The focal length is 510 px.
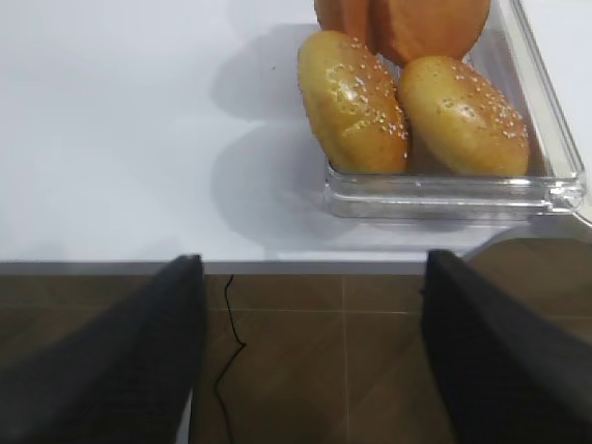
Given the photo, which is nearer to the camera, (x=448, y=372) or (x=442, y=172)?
(x=448, y=372)

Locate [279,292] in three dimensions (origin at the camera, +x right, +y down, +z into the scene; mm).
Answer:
(-36, 155, 1139)

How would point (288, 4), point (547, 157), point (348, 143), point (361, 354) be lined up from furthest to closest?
1. point (361, 354)
2. point (288, 4)
3. point (547, 157)
4. point (348, 143)

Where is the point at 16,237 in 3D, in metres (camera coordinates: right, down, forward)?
(-0.156, 0.008, 0.291)

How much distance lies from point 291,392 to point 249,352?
11.9cm

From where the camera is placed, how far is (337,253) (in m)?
0.291

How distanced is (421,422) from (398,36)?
879 mm

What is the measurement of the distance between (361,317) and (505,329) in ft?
3.448

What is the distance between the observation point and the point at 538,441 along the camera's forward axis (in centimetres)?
6.9

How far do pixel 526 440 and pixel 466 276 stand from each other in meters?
0.037

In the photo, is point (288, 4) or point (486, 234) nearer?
point (486, 234)

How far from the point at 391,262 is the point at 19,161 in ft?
0.763

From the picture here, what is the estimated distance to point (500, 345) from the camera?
3.20 inches

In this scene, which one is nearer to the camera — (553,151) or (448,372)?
(448,372)

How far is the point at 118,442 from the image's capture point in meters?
0.073

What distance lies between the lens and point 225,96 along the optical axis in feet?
1.138

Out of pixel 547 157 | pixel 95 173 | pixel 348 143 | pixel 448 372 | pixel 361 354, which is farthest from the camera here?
pixel 361 354

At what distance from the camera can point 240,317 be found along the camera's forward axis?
111.1 cm

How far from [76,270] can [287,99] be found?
0.561 ft

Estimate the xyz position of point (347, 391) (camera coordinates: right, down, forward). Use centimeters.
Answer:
(10.4, 33.7, 103.8)

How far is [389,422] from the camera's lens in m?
1.011

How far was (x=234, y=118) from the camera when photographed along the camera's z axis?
337 mm

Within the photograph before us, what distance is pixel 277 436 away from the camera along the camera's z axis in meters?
0.997
